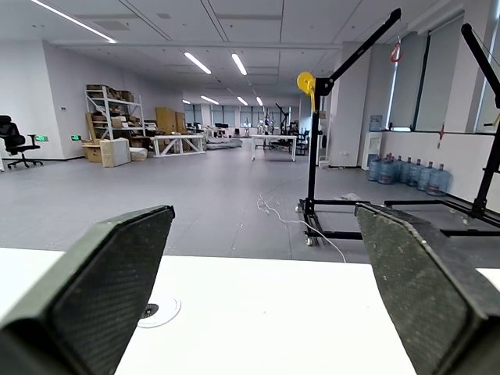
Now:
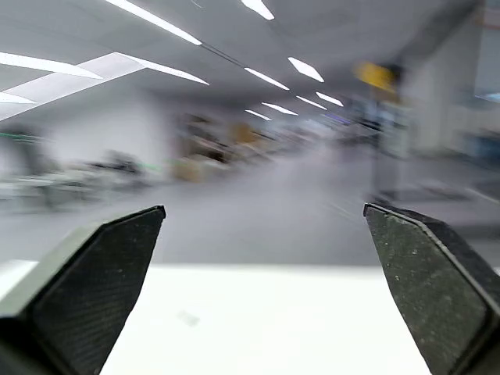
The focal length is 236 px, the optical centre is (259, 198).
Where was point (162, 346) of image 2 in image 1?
hidden
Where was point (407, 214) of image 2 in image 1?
on the gripper
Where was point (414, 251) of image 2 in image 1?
on the gripper
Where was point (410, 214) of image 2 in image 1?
on the gripper
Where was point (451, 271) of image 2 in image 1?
on the gripper
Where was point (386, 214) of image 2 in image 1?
on the gripper
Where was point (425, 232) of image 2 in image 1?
on the gripper
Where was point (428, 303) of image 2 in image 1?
on the gripper
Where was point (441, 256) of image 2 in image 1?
on the gripper
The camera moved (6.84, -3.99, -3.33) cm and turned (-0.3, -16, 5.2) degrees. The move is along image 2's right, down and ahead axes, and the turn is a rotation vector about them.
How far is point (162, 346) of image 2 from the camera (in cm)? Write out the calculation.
Same point in image 1: hidden, so can't triangulate
Depth by eye ≈ 33.3 cm
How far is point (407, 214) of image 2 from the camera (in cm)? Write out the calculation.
Same point in image 1: it moves with the camera, so can't triangulate
Depth by eye ≈ 7.6 cm
